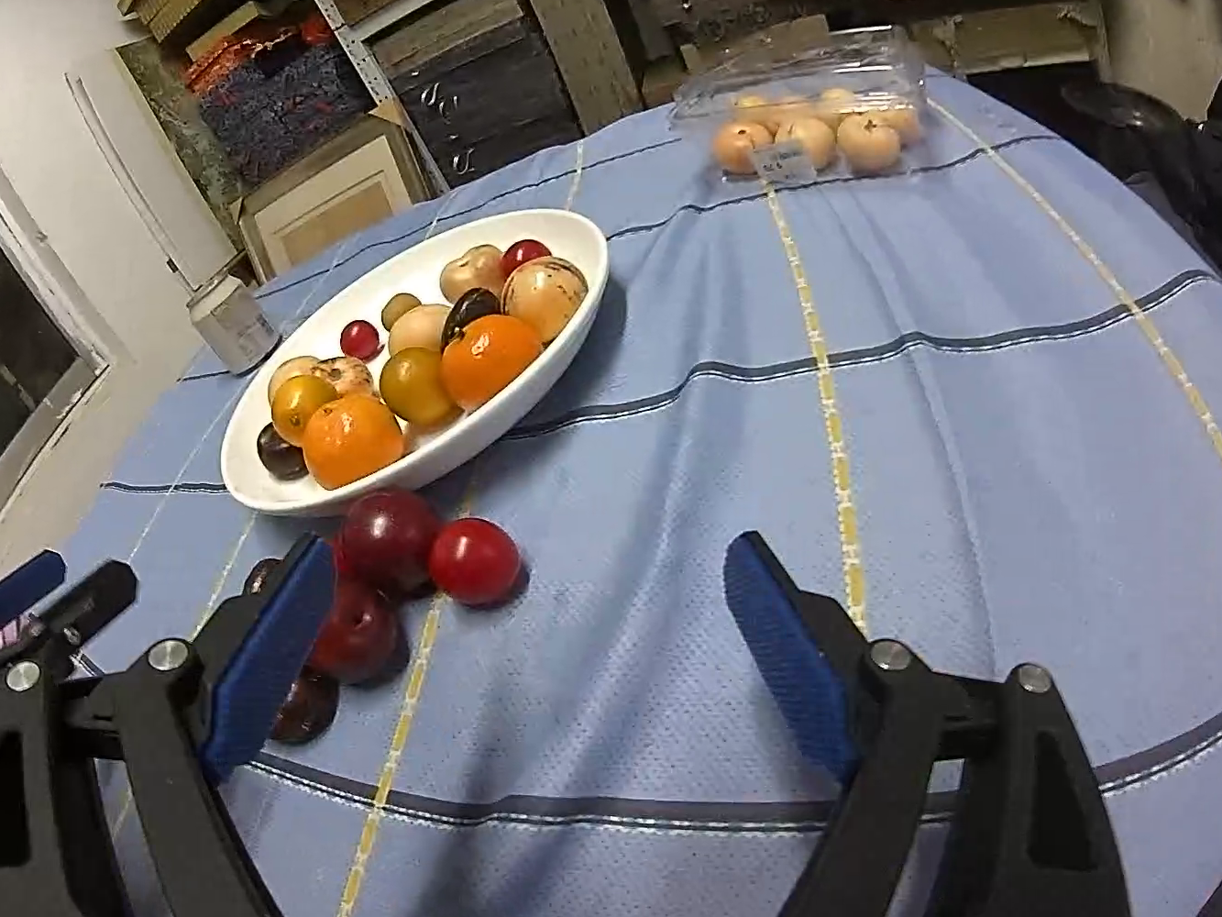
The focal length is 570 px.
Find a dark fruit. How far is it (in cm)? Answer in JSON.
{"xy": [473, 556], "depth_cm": 18.3}
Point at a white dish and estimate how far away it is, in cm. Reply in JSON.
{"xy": [565, 233], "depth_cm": 33.4}
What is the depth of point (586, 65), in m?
1.156
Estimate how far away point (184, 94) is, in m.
1.352
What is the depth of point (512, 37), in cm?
112.3
